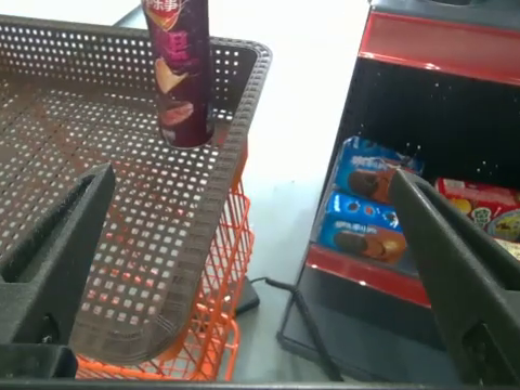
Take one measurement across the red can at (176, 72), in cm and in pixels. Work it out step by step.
Physical span ≈ 5.2 cm
Endpoints: (155, 74), (210, 71)
Apparent span = sqrt((210 - 155)^2 + (74 - 71)^2) = 55 px
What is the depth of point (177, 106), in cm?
34.6
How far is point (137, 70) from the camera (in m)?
0.44
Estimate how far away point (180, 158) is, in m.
0.39
